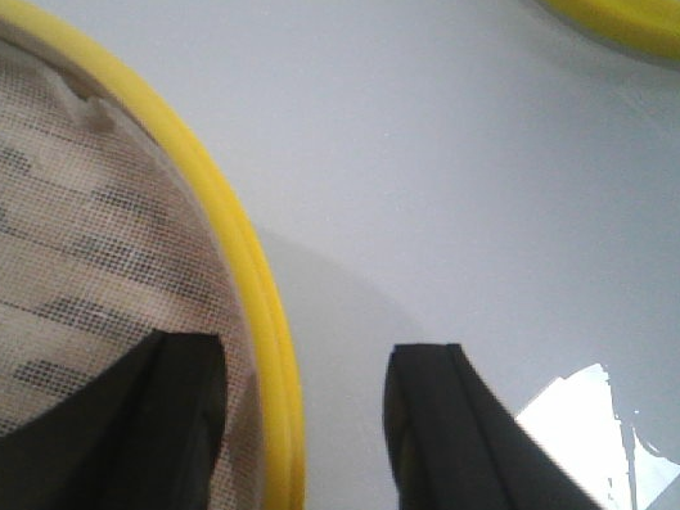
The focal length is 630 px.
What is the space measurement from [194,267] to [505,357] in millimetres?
144

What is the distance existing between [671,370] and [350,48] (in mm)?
182

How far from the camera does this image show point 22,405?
14.0cm

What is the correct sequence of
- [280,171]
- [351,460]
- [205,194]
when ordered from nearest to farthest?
[205,194]
[351,460]
[280,171]

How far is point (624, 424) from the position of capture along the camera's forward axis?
243mm

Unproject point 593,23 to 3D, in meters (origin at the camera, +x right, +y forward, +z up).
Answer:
(0.110, 0.278, 0.101)

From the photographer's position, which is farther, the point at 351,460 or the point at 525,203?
the point at 525,203

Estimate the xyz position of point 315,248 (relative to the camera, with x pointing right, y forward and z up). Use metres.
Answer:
(-0.010, 0.250, 0.003)

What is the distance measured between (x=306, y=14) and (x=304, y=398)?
0.16 m

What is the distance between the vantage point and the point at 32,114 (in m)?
0.15

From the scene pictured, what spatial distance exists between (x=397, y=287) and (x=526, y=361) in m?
0.06

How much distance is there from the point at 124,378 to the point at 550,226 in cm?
20.4

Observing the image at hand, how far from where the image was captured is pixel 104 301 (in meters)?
0.14

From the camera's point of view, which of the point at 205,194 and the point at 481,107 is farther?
the point at 481,107

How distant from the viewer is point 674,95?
0.28 m

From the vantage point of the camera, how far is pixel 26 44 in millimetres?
137

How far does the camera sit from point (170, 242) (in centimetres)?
14.6

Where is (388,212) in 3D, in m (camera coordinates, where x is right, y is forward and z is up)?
(0.020, 0.255, 0.017)

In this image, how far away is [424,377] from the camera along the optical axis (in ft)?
0.33

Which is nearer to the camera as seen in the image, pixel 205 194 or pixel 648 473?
pixel 205 194

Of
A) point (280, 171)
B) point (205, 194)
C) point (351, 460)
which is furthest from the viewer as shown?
point (280, 171)

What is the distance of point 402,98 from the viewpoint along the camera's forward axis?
267 millimetres

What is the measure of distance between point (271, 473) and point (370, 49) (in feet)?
0.66
